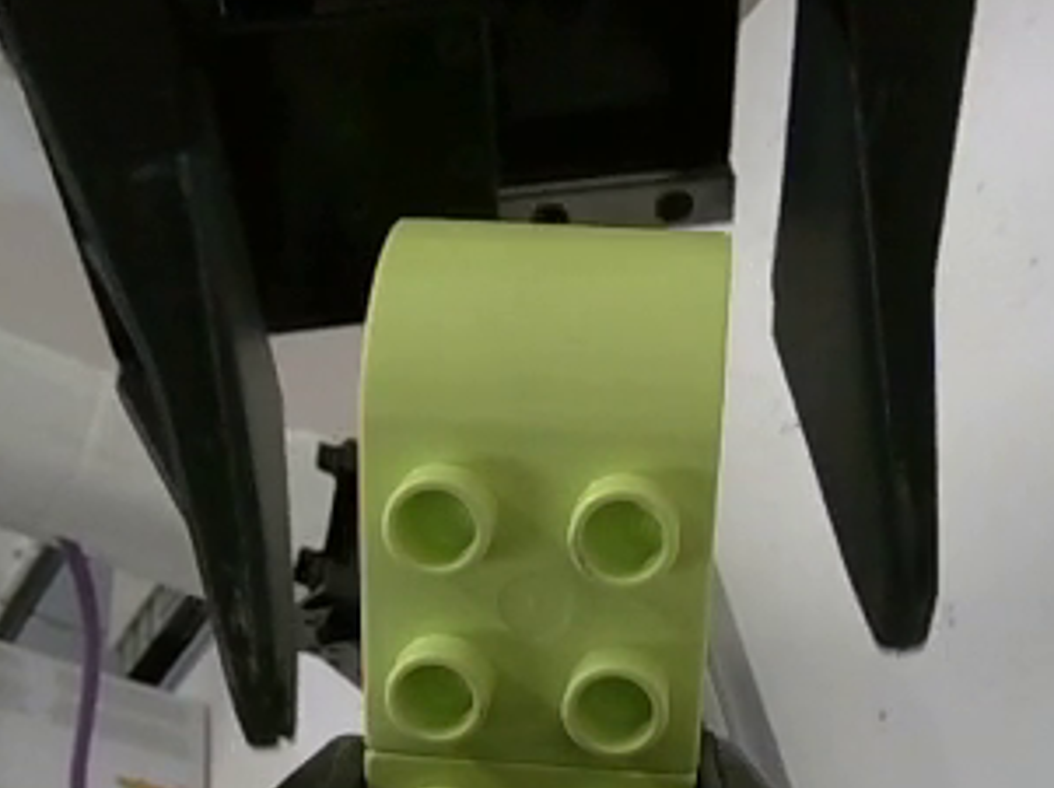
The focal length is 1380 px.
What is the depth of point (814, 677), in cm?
50.0
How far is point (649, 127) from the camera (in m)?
0.206
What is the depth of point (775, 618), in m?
0.528
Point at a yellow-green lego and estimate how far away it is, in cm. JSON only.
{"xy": [544, 365], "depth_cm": 11.9}
